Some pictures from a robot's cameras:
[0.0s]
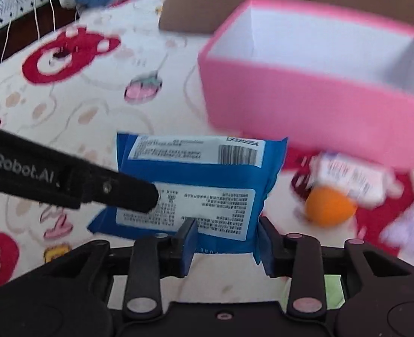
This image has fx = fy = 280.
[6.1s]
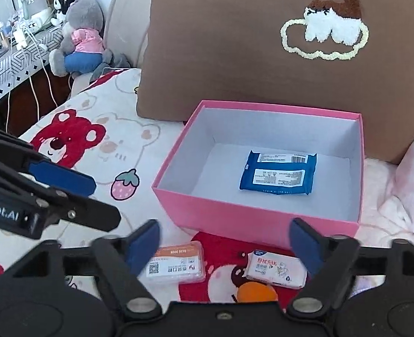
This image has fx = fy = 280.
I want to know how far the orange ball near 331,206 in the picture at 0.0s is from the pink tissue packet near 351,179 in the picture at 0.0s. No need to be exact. 2 inches
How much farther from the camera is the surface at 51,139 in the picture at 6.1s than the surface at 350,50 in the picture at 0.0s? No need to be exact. 11 inches
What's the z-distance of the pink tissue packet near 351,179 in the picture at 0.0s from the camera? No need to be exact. 11 inches
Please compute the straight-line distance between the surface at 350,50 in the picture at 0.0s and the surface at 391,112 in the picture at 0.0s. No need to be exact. 8 inches
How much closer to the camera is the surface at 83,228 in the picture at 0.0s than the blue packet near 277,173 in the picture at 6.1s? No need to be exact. 8 inches
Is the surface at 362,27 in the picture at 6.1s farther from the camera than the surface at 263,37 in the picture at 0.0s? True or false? false
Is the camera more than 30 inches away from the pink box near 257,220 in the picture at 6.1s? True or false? false
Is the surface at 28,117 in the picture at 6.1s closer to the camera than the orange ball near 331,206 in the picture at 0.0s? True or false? false
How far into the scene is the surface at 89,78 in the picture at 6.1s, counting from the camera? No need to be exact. 41 inches
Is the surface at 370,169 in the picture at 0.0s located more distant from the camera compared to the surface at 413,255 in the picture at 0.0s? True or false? true
